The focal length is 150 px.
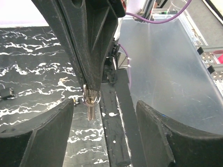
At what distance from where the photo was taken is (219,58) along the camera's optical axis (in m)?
0.74

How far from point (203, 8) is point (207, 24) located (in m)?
0.37

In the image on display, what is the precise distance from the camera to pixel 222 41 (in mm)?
2025

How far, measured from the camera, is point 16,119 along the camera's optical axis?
469 mm

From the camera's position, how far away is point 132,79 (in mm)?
607

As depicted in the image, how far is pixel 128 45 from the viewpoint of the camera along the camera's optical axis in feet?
2.28

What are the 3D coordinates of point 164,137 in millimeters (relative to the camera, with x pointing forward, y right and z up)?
(80, 28, -29)

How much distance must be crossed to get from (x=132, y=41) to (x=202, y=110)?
0.41 metres

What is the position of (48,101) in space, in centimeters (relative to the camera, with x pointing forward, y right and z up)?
(51.1, -21.8, -6.3)

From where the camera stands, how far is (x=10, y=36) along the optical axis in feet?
2.04

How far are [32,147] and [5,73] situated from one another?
59.1 centimetres

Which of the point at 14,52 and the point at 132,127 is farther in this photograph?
the point at 14,52

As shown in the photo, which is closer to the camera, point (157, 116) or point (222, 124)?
point (157, 116)

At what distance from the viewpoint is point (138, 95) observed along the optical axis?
576mm

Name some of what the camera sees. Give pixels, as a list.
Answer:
- key ring [91, 97]

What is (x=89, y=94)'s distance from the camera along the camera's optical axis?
14.4 cm

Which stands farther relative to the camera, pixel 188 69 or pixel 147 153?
pixel 188 69

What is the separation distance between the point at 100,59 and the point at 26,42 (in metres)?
0.60
